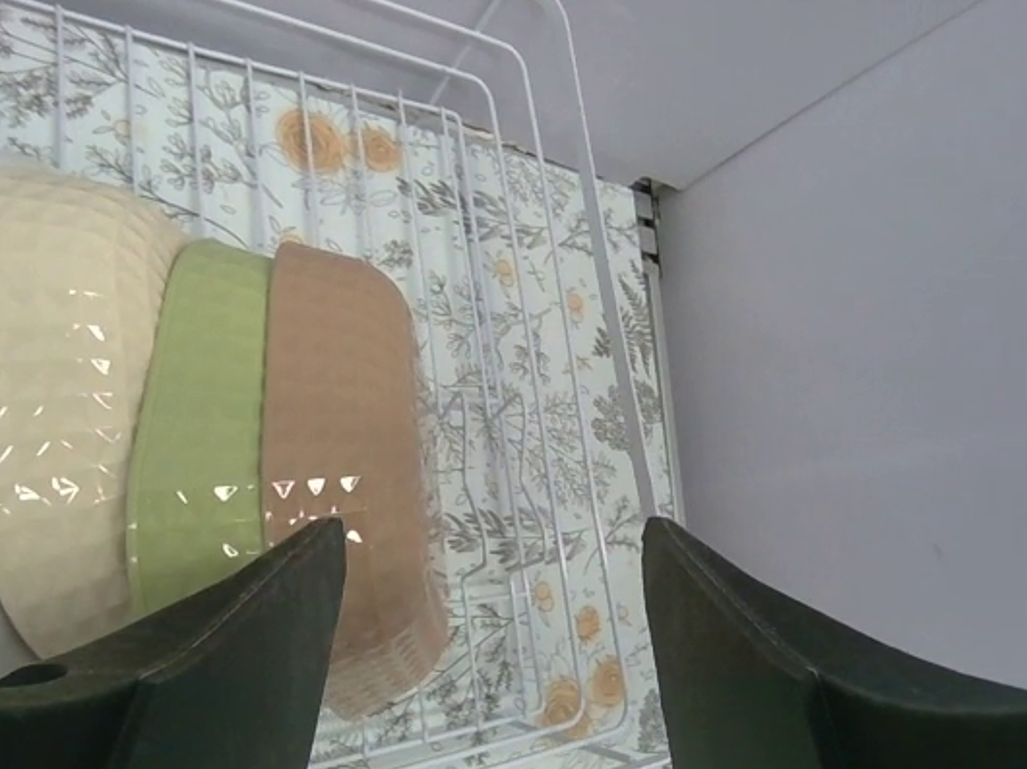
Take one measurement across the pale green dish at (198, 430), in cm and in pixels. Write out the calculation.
Physical span ~ 2.8 cm
Opposite edges: (136, 426), (260, 428)
Span in pixels = sqrt((260 - 136)**2 + (428 - 426)**2) = 124 px
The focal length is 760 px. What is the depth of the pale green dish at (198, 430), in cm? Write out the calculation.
Depth = focal length * physical span / span in pixels = 760 * 2.8 / 124 = 17.2 cm
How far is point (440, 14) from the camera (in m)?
0.414
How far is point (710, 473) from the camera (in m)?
0.556
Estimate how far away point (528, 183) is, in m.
0.514
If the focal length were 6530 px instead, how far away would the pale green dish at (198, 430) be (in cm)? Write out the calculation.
Depth = focal length * physical span / span in pixels = 6530 * 2.8 / 124 = 147.5 cm
